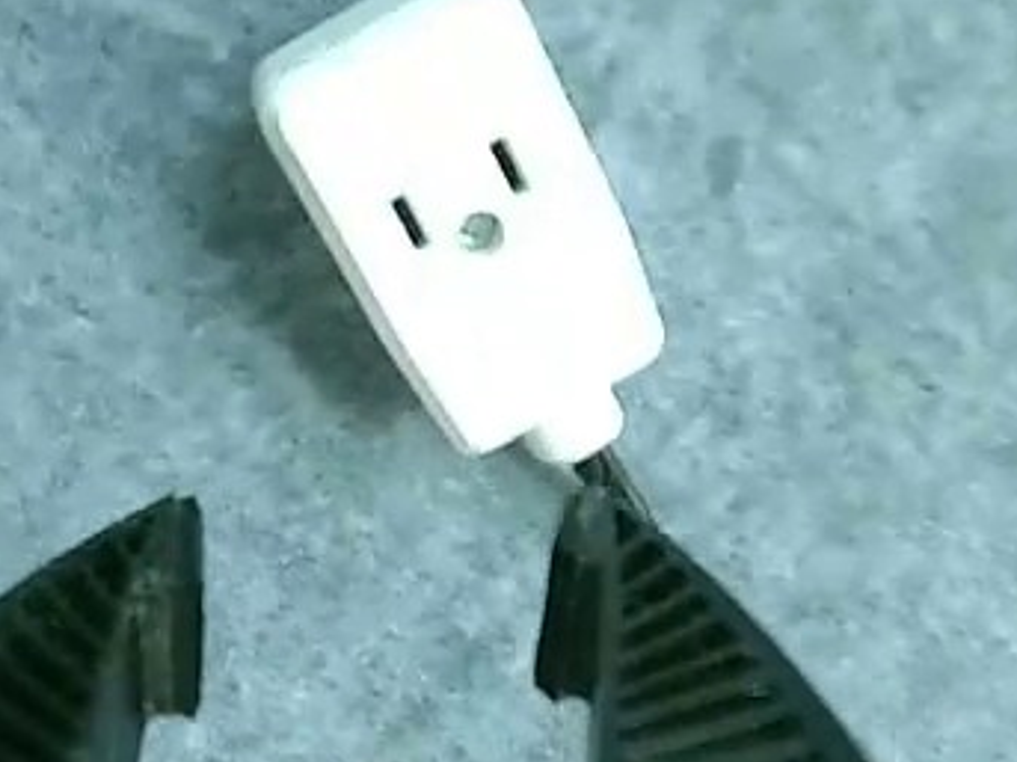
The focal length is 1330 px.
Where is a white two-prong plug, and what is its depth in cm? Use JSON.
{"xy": [419, 126], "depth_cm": 13.8}
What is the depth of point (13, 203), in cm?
15.9
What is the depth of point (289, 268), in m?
0.164
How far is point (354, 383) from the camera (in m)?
0.167
